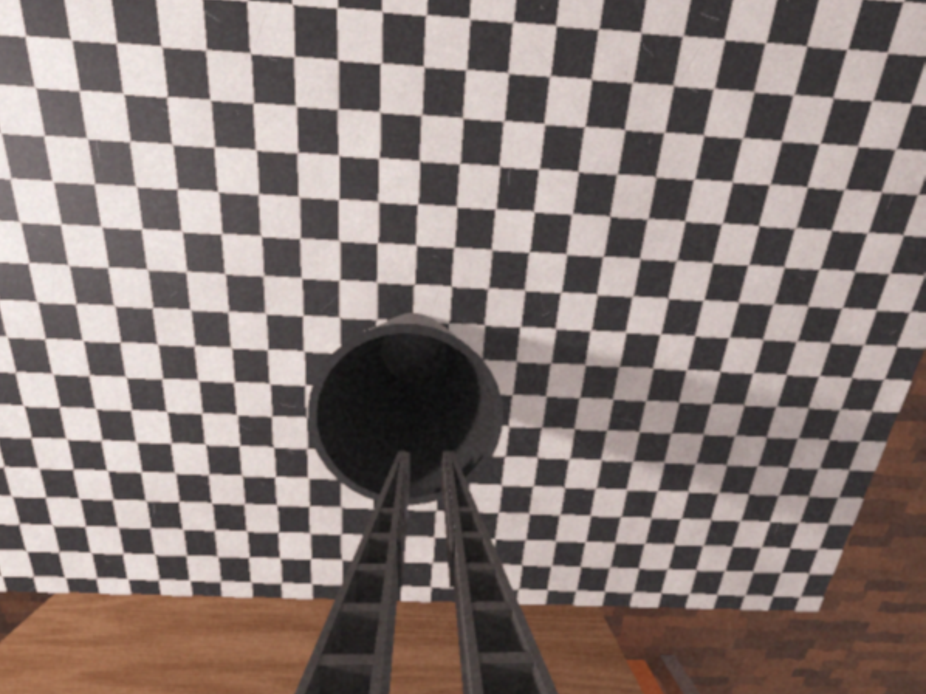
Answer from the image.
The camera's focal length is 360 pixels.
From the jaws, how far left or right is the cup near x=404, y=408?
1.1 cm left
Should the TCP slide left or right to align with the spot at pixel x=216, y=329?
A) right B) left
B)
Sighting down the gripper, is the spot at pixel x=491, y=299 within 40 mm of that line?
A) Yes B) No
B)
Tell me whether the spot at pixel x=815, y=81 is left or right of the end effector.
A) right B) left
A)
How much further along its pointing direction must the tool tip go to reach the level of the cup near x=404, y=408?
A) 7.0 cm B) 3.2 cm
A)
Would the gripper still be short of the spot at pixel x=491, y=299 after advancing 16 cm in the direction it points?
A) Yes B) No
B)
